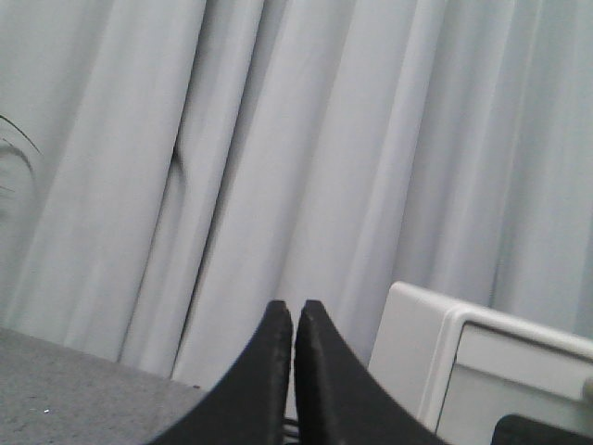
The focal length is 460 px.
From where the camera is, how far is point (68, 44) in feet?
2.221

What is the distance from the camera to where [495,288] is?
2.178ft

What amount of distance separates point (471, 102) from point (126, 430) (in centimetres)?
59.9

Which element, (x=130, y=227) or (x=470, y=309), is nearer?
(x=470, y=309)

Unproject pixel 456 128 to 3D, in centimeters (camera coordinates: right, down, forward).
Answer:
(23.4, -11.1, 67.3)

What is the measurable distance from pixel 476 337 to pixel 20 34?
28.27 inches

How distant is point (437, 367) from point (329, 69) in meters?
0.501

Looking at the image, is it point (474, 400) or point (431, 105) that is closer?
point (474, 400)

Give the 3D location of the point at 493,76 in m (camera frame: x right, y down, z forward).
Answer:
(0.277, -0.180, 0.649)

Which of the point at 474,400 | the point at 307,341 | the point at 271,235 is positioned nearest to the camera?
the point at 307,341

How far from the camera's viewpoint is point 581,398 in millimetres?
266

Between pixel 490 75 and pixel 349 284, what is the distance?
0.355m

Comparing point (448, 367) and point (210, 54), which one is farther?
point (210, 54)

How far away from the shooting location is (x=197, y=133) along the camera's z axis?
65.1 cm

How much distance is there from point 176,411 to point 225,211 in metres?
0.254

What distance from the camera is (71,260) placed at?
0.644 meters

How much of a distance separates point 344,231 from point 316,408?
0.580 meters

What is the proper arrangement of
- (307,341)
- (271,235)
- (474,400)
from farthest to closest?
(271,235) → (474,400) → (307,341)

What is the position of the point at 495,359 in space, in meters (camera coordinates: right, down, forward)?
(0.116, 0.091, 0.270)

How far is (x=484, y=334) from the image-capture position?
0.272 meters

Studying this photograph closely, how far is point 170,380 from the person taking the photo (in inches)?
24.09

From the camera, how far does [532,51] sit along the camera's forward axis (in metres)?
0.678

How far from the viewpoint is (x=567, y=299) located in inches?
24.56
